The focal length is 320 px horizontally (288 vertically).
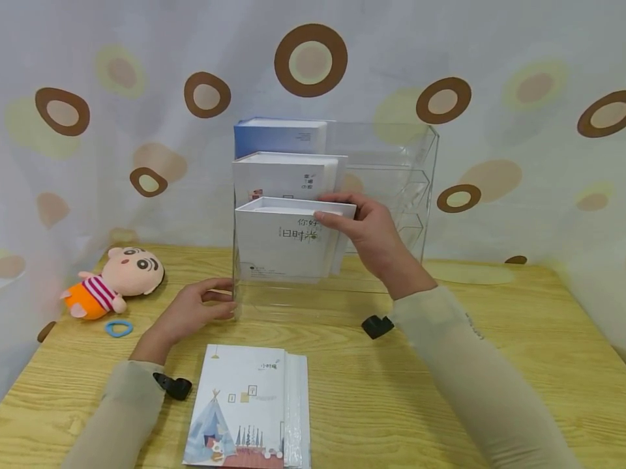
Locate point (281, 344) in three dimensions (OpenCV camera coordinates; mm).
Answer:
(-56, 215, 564)

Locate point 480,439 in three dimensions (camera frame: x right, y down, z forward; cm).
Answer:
(16.5, 22.7, 34.5)

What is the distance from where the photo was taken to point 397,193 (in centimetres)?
61.4

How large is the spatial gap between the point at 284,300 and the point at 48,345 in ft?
1.398

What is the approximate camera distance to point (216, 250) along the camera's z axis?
2.380 ft

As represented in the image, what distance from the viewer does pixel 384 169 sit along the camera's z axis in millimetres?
586

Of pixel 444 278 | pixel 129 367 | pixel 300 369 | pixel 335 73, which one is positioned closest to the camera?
pixel 129 367

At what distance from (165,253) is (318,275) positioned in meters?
0.370

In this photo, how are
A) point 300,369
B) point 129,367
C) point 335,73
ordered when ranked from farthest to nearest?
1. point 300,369
2. point 335,73
3. point 129,367

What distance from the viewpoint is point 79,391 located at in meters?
0.464

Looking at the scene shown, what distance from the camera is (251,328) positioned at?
0.580m

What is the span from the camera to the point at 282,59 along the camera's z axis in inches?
17.82

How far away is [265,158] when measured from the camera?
0.457m

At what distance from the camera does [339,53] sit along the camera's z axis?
0.450 meters

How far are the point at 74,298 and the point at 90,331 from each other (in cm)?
7.5

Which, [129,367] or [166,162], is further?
[166,162]

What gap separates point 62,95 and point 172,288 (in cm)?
41.0

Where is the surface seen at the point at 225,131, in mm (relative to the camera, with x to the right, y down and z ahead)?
(-146, -191, 526)

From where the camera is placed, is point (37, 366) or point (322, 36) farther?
point (37, 366)

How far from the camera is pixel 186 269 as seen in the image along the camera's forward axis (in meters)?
0.672

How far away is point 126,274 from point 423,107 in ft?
1.931

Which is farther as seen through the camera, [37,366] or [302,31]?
[37,366]

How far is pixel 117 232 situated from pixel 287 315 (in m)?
0.436
